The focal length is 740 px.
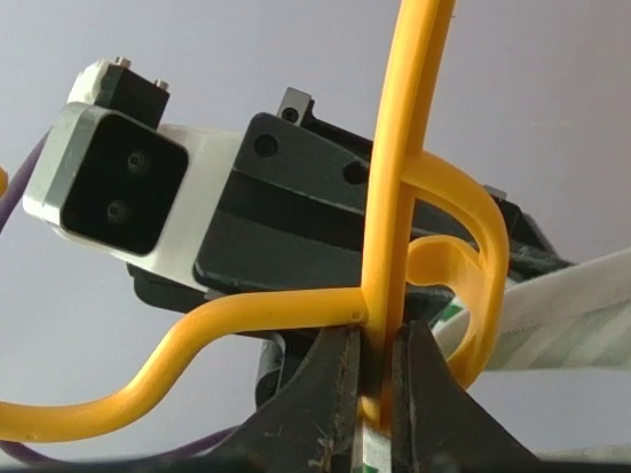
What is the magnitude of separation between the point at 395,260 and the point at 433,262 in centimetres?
2.5

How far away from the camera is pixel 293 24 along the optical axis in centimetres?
73.2

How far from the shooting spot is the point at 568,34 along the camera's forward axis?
725 mm

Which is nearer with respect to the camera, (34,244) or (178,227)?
(178,227)

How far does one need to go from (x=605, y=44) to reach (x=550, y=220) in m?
0.188

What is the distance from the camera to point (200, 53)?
74.0 cm

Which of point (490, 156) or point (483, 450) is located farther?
point (490, 156)

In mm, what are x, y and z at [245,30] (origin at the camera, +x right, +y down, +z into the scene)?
(-66, -202, 734)

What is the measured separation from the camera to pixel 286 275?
9.35 inches

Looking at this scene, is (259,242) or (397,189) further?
(259,242)

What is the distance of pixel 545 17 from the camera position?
72.2cm

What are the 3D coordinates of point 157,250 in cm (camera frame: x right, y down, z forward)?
(-5.3, 0.5, 26.0)

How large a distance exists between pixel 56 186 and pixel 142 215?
0.094 ft

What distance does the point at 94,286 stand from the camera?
2.609 feet

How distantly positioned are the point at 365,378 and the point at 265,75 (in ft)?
2.180

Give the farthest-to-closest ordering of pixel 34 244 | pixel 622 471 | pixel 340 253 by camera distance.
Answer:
pixel 34 244
pixel 340 253
pixel 622 471

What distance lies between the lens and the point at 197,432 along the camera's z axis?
83.1 cm

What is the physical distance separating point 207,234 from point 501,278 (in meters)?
0.128

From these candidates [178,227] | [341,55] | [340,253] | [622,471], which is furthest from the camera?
[341,55]

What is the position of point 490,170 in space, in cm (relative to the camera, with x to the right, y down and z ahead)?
(18.4, -6.9, 75.8)

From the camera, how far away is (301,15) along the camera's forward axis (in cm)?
72.9

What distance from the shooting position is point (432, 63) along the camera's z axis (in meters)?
0.112

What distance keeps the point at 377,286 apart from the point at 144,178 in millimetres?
146
